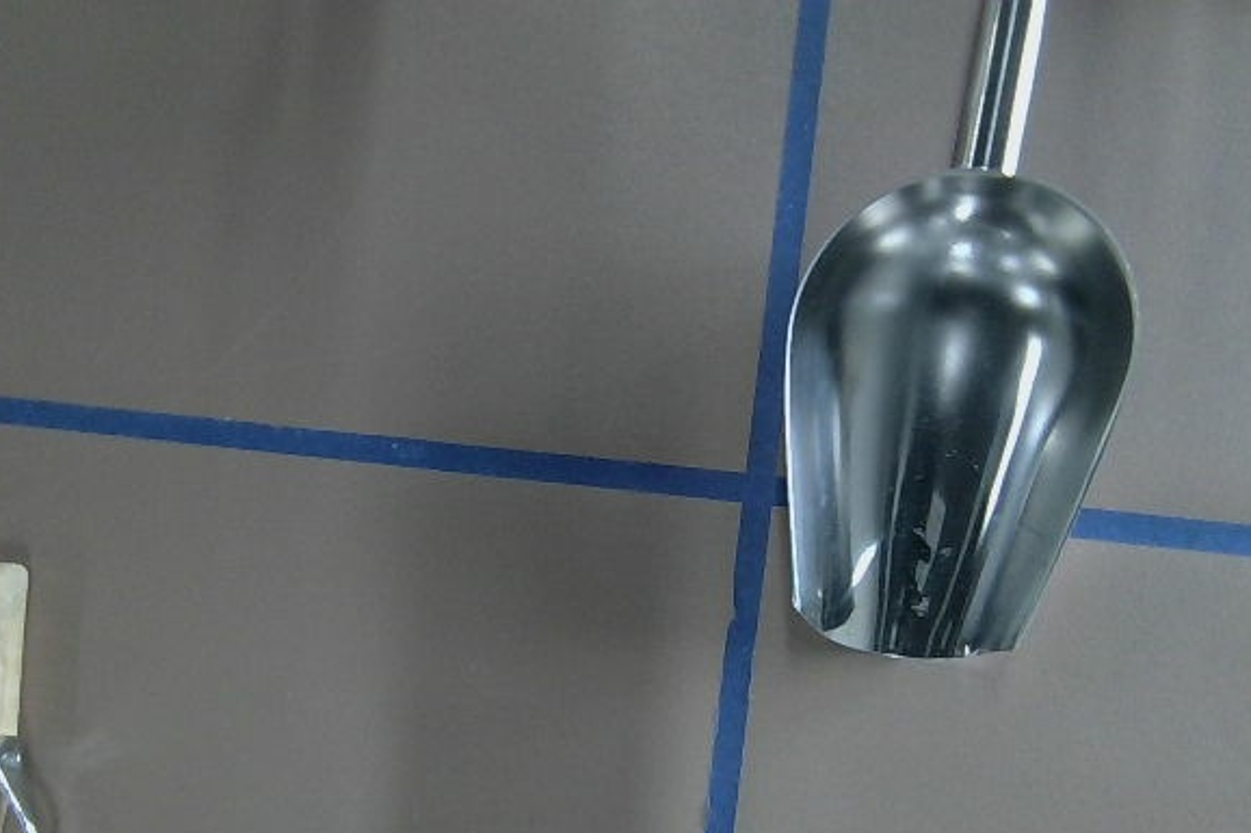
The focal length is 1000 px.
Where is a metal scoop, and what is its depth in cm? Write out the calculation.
Position in the image: (964, 334)
Opposite edges: (874, 649), (1036, 66)
Size in the image = √((1036 - 874)² + (649 - 66)²) = 605 px
True size ≈ 19.5 cm
Depth = focal length × true size / size in the image = 1000 × 19.5 / 605 = 32.2 cm
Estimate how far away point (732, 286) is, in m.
0.34
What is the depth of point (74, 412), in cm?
36.3
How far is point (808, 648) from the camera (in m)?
0.33
